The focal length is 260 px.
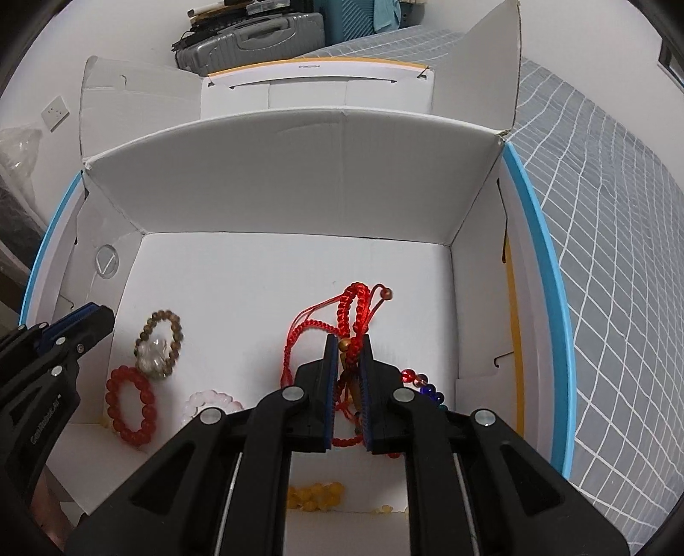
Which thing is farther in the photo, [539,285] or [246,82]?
[246,82]

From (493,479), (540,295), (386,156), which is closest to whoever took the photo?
(493,479)

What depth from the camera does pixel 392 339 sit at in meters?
0.185

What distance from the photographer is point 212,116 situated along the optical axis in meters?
0.303

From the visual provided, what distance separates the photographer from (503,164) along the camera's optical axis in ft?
0.384

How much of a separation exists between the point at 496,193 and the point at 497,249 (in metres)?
0.033

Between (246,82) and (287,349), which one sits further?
(246,82)

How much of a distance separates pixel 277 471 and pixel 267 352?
0.143 metres

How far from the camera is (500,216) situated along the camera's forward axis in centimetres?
12.5

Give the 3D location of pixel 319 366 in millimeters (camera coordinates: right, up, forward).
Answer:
(-11, -33, 95)

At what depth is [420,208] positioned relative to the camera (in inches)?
7.09

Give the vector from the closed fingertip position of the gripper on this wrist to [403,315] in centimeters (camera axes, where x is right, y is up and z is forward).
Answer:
(4.0, 0.9, 6.4)

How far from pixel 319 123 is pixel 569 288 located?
27.8 centimetres

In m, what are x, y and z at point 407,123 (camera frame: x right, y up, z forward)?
(0.031, 0.082, 0.119)

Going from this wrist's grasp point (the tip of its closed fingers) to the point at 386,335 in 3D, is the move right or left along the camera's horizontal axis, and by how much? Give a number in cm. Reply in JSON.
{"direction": "right", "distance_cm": 2.6}

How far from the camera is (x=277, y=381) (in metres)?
0.173

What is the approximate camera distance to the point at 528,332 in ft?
0.306

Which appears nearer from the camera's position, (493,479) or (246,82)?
(493,479)

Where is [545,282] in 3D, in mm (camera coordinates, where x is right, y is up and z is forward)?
(79, -2, 85)

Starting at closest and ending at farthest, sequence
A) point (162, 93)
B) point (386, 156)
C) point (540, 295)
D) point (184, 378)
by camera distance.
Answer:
point (540, 295), point (386, 156), point (184, 378), point (162, 93)

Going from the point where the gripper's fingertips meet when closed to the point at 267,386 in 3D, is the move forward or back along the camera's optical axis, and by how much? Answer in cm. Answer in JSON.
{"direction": "forward", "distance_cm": 4.1}

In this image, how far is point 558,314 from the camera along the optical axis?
76 mm

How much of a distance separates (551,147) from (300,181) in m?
0.504

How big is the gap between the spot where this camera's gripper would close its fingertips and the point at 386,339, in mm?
63

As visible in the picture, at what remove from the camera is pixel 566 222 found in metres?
0.254

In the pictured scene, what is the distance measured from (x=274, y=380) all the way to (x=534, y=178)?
1.328 feet

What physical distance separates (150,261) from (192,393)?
14.5 centimetres
